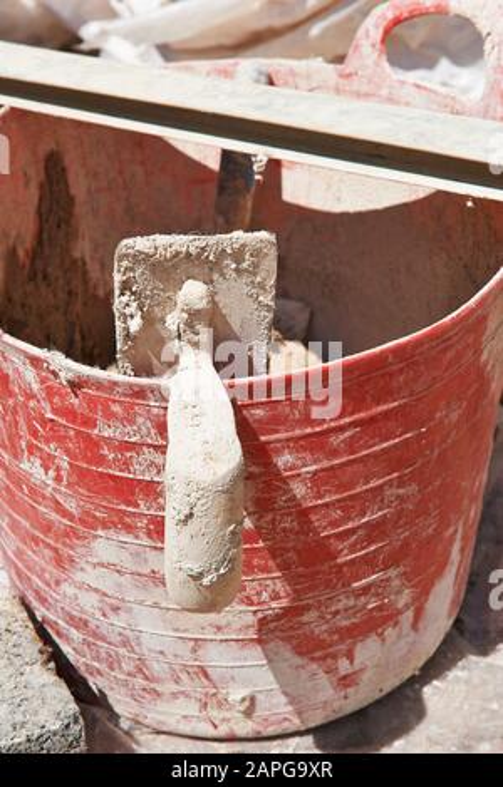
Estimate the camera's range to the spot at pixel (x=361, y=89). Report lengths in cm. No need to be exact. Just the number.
126
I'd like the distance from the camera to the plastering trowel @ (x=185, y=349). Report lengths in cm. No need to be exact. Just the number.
96
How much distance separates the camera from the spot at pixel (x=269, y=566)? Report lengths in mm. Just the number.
1025
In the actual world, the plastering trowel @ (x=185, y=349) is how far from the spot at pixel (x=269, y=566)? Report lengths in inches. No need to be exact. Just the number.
6
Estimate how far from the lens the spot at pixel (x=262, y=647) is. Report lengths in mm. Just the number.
1072
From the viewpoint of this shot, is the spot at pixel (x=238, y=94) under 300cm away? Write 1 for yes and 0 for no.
1
